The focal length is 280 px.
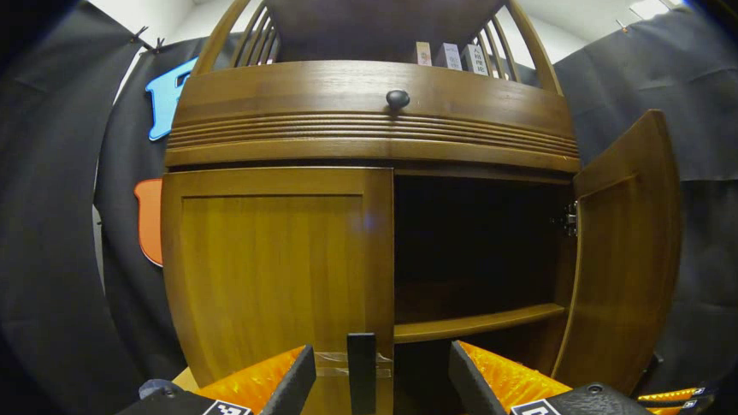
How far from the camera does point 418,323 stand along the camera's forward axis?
291 mm

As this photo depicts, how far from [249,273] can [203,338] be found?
0.399ft

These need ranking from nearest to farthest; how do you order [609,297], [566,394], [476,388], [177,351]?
[566,394] → [476,388] → [609,297] → [177,351]

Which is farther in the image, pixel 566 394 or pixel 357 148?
pixel 357 148

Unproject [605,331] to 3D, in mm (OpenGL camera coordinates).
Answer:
(279, -161, -198)

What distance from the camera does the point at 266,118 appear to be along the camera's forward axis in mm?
263

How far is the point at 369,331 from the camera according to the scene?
10.68 inches

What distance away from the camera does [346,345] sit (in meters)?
0.267

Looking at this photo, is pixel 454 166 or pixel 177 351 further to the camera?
pixel 177 351

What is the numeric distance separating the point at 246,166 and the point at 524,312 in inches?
15.10

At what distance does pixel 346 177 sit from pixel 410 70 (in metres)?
0.169

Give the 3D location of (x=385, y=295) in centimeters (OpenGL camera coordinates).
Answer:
(1.6, -10.5, -27.4)

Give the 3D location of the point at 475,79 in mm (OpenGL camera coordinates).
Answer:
(131, 189, -294)

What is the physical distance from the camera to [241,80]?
264 mm

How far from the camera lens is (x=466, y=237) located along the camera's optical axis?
21.08 inches

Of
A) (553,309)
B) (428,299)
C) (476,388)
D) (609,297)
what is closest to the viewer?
(476,388)

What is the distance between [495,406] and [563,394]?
0.086 feet

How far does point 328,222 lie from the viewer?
0.877 ft

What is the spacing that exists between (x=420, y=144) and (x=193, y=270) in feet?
0.950

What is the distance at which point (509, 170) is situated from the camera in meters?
0.288

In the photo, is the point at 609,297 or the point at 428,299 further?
the point at 428,299

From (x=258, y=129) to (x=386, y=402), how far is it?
1.310 feet

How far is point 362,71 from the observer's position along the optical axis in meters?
0.280
